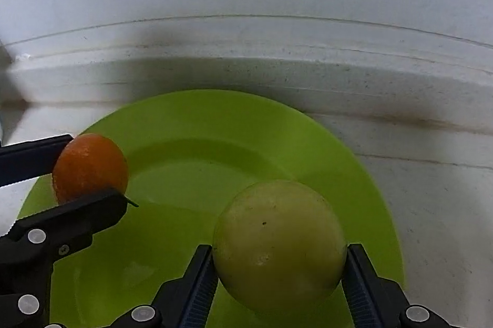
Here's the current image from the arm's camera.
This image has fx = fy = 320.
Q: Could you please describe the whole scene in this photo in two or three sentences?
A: A round, bright green plate sits on a pale surface in front of a whitish wall or ledge. A yellowish-green round fruit is between two black gripper fingers at the bottom of the view, over the plate. At the left, another pair of black gripper fingers is around a smaller orange fruit near the plate's edge.
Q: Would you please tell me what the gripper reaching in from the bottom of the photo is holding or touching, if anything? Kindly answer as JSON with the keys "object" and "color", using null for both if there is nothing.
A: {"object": "round fruit", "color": "yellowish-green"}
Q: Is the breadth of the green fruit seen at [279, 243] smaller than 59mm? (yes/no)
A: Yes
